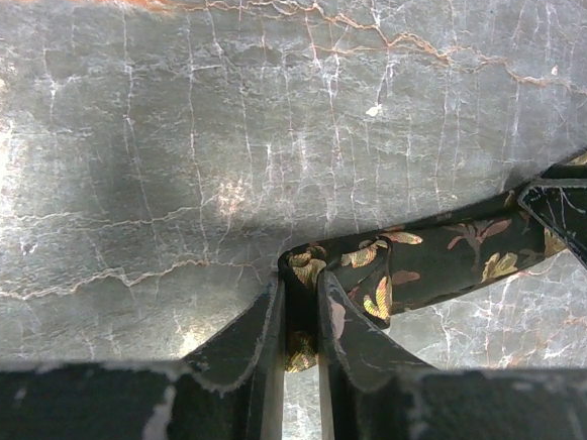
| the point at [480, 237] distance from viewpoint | 20 cm |
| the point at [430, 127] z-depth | 18 cm |
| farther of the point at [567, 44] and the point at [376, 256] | the point at [567, 44] |
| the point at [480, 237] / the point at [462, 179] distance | 3 cm |
